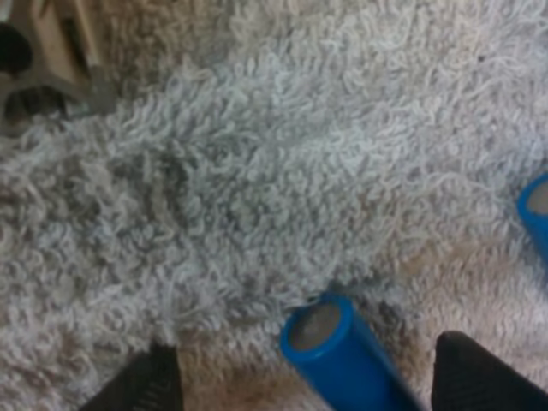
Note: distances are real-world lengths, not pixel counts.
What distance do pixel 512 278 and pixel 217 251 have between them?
2.85 inches

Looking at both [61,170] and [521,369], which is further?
[521,369]

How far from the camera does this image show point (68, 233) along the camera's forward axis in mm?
100

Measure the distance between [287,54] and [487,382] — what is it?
65 millimetres

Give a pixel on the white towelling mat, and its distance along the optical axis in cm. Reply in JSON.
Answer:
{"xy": [257, 172], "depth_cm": 10.3}

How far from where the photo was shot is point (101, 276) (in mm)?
104

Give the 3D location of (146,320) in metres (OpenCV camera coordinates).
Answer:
(-0.029, 0.022, 0.110)

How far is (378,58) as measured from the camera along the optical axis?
100mm

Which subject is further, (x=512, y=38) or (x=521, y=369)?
(x=521, y=369)

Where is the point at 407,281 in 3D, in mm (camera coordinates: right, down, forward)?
(28, 15, 121)

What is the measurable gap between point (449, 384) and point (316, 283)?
3.4 cm

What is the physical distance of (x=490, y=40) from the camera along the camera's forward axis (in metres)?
0.10

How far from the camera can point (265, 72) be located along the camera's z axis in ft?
0.32

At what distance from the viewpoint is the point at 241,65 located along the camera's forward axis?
0.10 m

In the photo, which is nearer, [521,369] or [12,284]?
[12,284]

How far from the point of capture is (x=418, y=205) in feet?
0.38

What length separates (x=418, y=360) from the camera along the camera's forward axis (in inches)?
5.16

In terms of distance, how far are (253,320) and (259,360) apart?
1.1 cm
